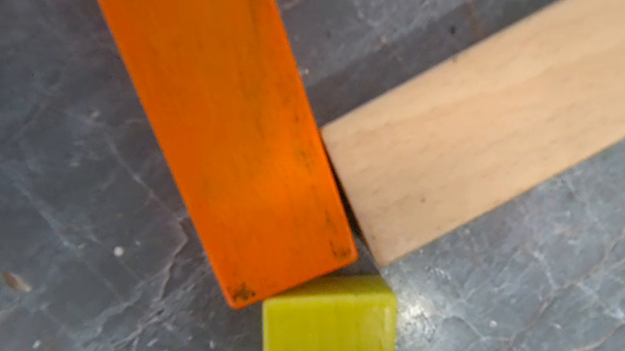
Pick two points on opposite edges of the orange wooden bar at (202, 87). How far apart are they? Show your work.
Actual size ≈ 2.8 cm
Endpoints: (145, 111), (291, 51)
Size in pixels = √((291 - 145)² + (111 - 51)²) = 158 px
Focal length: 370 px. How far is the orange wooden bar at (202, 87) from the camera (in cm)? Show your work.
Distance from the camera = focal length × actual size / size in pixels = 370 × 2.8 / 158 = 6.6 cm
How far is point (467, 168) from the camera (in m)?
0.075
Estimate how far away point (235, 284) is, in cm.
7.5
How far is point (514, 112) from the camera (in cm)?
7.4
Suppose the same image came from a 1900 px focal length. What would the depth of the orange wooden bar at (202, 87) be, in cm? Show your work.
Distance from the camera = focal length × actual size / size in pixels = 1900 × 2.8 / 158 = 33.7 cm
